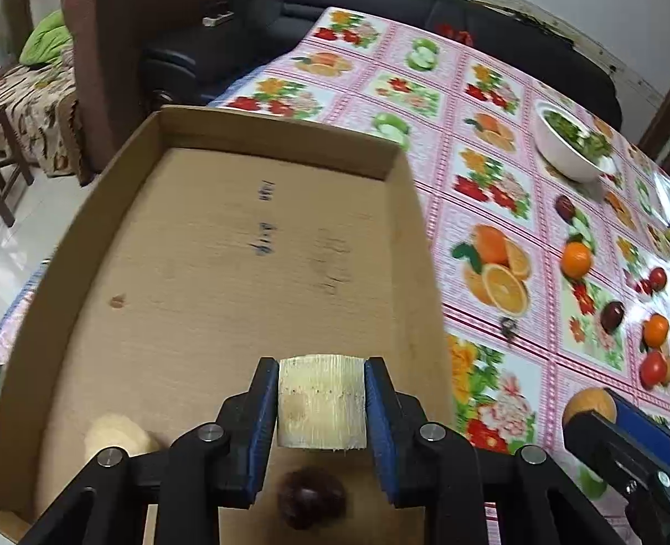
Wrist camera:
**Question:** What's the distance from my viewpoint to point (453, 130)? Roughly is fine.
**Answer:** 37 centimeters.

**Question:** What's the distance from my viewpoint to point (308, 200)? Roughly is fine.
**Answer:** 25 centimeters.

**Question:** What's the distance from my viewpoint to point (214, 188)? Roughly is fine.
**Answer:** 23 centimeters.

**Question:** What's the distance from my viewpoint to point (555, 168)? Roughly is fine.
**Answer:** 39 centimeters.

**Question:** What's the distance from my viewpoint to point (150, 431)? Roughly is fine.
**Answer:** 13 centimeters.

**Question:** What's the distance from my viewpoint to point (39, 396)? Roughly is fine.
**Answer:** 12 centimeters.

